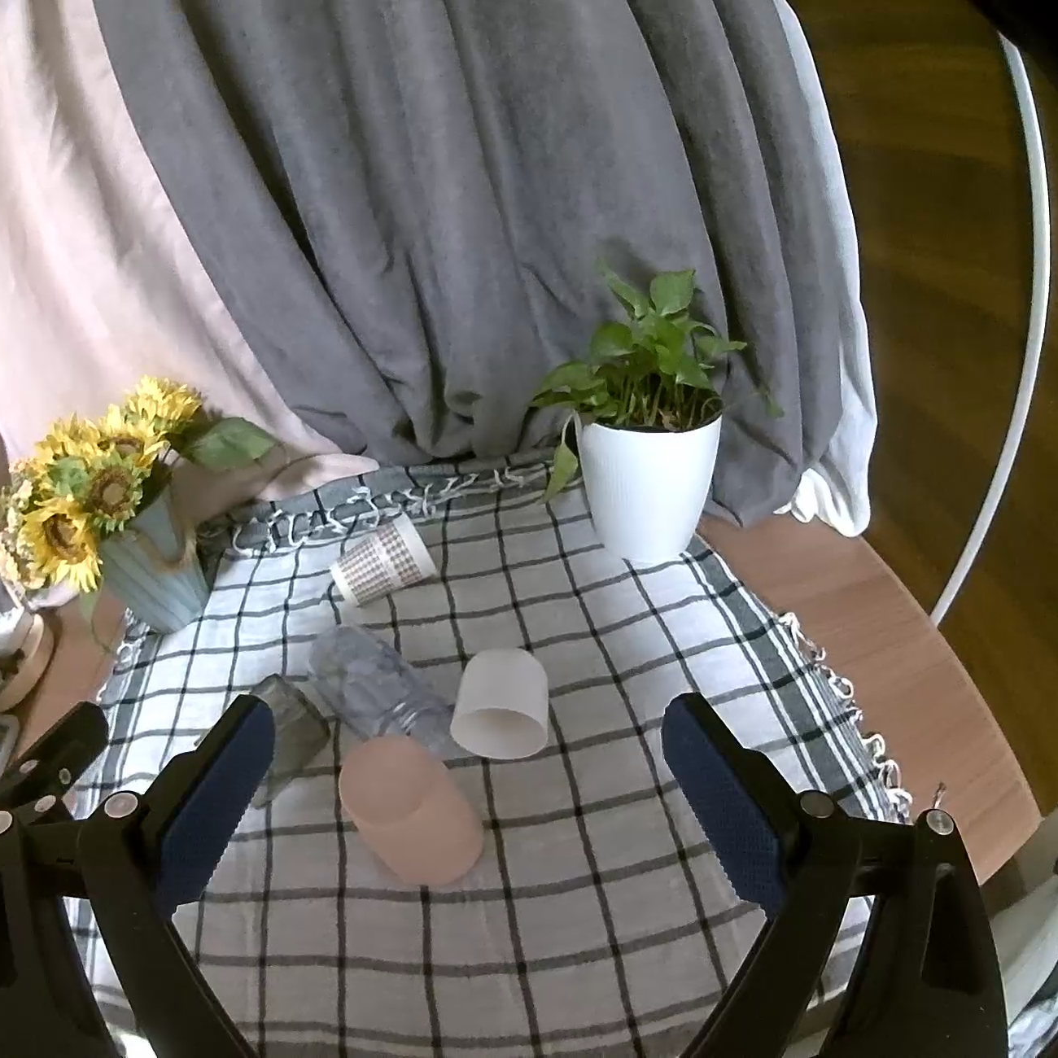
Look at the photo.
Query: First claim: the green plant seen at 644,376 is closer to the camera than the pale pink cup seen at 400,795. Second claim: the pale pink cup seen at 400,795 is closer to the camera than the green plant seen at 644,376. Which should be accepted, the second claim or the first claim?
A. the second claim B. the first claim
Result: A
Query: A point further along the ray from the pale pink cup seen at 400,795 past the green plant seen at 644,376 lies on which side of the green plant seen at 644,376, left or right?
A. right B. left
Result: A
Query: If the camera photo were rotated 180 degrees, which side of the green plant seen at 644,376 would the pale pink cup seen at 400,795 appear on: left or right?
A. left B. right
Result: B
